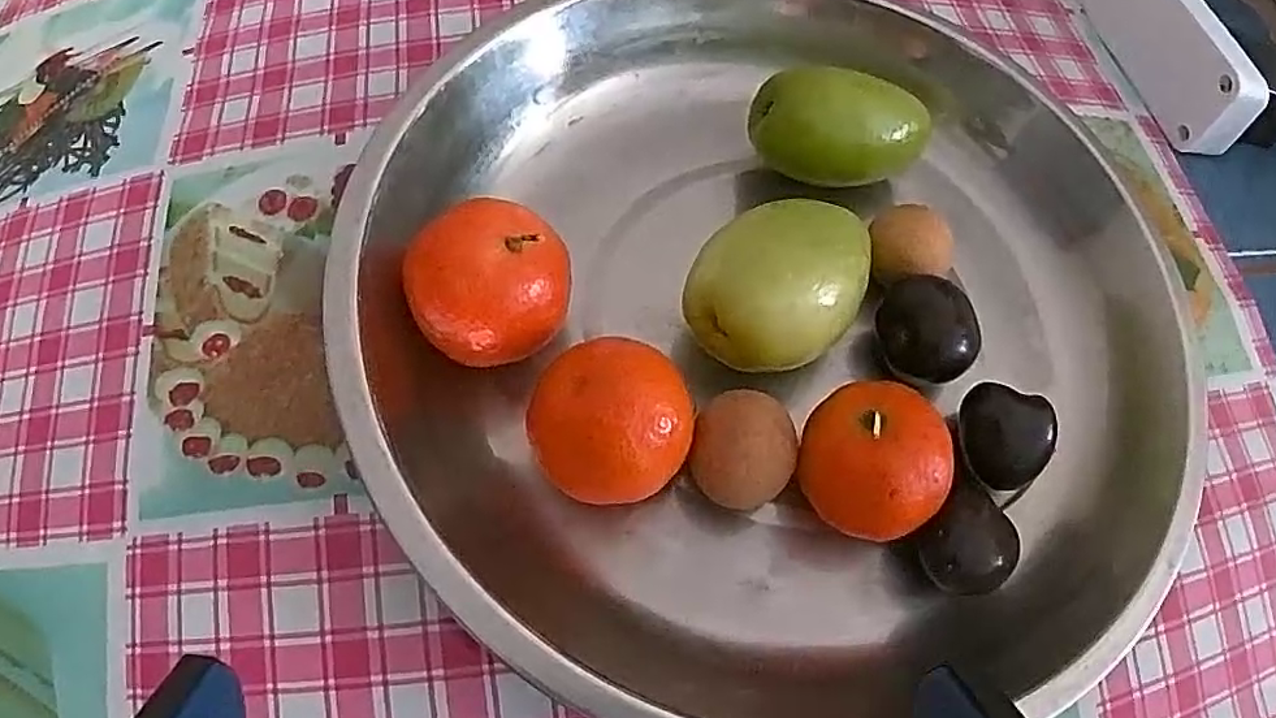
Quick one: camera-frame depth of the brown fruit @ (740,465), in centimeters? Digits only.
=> 16.9
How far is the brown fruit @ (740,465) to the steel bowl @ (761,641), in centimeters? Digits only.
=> 4.1
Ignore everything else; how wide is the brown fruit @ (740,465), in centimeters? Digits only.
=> 2.3
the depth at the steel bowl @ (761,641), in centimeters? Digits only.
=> 17.2
